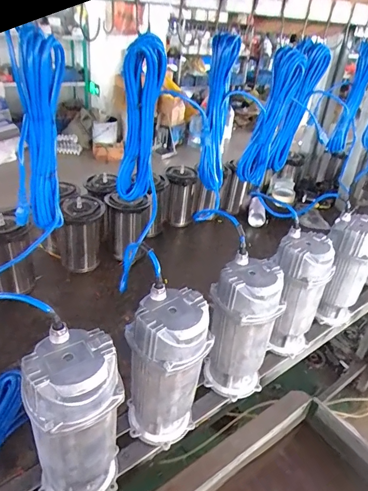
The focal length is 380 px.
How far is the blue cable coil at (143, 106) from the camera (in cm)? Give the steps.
Endpoints: (145, 33), (136, 199)
Actual size ≈ 36.1 cm
Apparent size = sqrt((145 - 136)^2 + (199 - 33)^2) = 166 px
Depth = focal length * actual size / apparent size = 380 * 36.1 / 166 = 82.6 cm
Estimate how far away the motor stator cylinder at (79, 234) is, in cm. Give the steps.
Endpoints: (84, 195), (78, 273)
Actual size ≈ 23.9 cm
Apparent size = sqrt((84 - 78)^2 + (273 - 195)^2) = 78 px
Depth = focal length * actual size / apparent size = 380 * 23.9 / 78 = 116.4 cm
